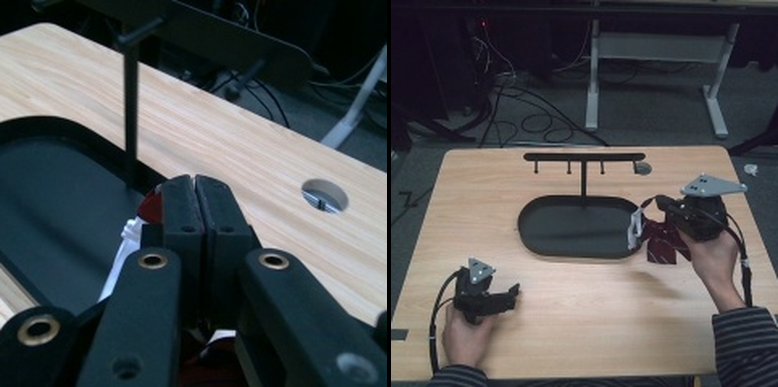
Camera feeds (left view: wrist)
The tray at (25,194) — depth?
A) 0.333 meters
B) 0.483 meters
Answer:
A
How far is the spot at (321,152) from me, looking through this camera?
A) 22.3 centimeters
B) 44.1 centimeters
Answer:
B
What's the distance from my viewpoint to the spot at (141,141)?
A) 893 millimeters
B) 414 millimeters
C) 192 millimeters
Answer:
B
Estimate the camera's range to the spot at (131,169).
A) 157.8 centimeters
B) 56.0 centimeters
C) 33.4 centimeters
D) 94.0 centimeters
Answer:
C
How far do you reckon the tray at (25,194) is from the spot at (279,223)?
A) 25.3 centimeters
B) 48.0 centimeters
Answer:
A
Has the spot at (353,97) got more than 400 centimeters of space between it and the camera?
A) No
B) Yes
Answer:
A
